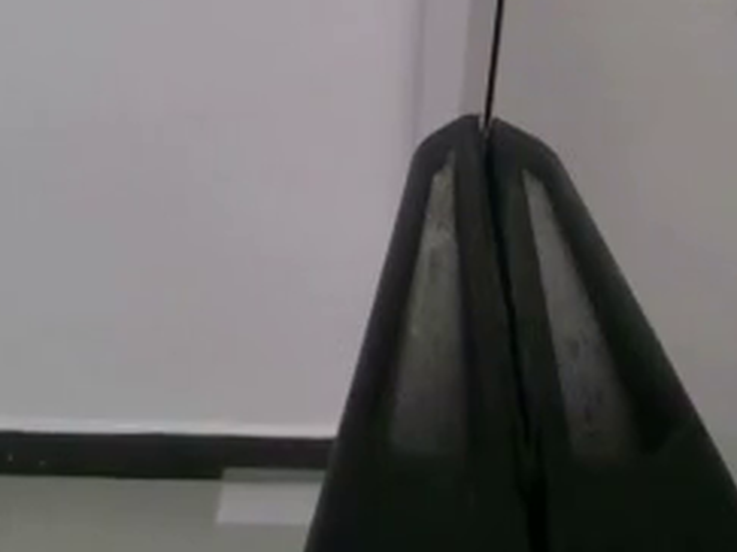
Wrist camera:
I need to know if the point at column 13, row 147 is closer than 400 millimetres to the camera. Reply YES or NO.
NO
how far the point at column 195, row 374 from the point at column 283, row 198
Around 243 millimetres
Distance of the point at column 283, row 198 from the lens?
Around 808 millimetres
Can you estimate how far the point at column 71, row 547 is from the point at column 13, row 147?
Around 444 millimetres
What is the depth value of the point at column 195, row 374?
Around 966 millimetres
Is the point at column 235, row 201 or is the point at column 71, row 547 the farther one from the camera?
The point at column 71, row 547
